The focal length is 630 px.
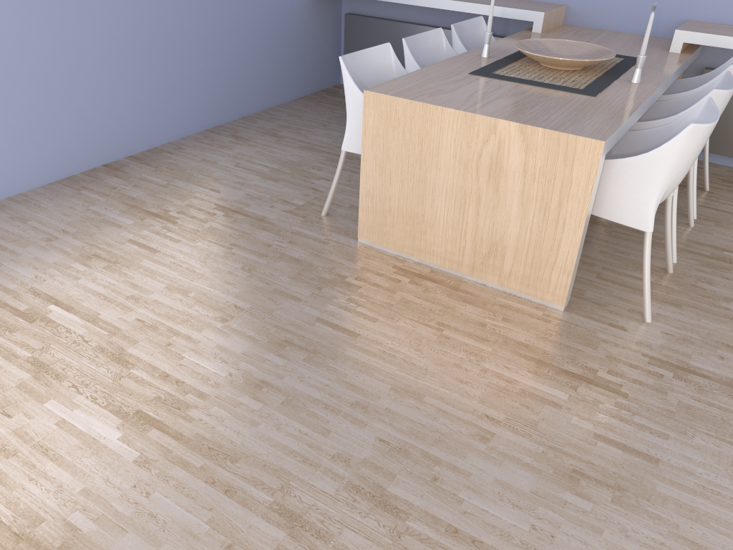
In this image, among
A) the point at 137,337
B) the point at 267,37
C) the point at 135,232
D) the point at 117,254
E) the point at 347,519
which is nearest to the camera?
the point at 347,519

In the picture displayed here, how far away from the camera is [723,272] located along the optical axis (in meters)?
2.92

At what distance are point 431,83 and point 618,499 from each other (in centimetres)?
184

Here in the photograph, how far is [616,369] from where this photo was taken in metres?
2.28

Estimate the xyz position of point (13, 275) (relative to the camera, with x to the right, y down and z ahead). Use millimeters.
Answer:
(-1469, 1, 2640)

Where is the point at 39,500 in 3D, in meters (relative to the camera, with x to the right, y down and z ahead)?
(-0.87, 0.60, 1.69)

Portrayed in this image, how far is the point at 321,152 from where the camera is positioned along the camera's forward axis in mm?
4040

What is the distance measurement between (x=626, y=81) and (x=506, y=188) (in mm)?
1005

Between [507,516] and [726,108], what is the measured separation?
3357mm

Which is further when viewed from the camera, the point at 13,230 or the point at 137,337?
the point at 13,230

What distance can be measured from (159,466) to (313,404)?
502 millimetres

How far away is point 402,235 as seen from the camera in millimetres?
2867

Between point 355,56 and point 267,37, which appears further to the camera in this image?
point 267,37

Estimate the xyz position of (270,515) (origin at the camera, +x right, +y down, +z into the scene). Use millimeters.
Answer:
(-255, 639, 1683)

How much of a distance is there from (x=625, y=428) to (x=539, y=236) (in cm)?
81

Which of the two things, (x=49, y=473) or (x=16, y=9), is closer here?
(x=49, y=473)

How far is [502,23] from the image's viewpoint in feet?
14.9

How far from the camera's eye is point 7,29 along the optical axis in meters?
3.01

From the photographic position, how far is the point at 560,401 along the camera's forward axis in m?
2.12

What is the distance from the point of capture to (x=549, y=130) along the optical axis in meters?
2.30

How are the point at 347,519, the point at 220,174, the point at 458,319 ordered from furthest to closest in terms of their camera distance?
the point at 220,174 → the point at 458,319 → the point at 347,519

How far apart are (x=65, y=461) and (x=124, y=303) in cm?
81

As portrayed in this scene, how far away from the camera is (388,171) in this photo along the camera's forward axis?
2.76m
